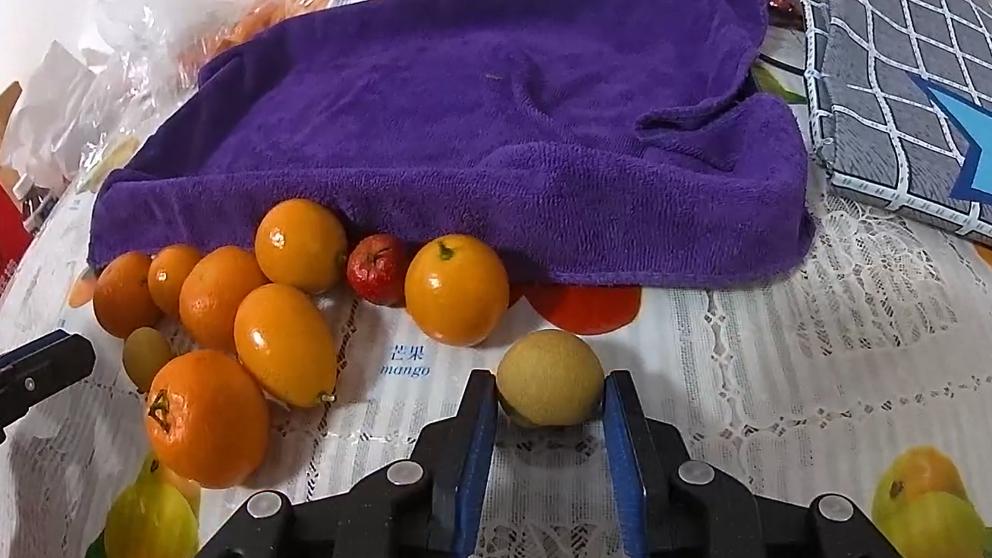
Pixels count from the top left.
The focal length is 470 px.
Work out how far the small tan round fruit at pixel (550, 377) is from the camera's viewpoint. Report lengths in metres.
It's roughly 0.109 m from the lens.

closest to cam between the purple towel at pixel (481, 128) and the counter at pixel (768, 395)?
The counter, by the look of it.

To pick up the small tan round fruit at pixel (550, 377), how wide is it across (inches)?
I'd put it at 1.1 in.

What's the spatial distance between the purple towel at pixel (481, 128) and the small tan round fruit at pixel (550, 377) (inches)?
Looks like 5.4 in.

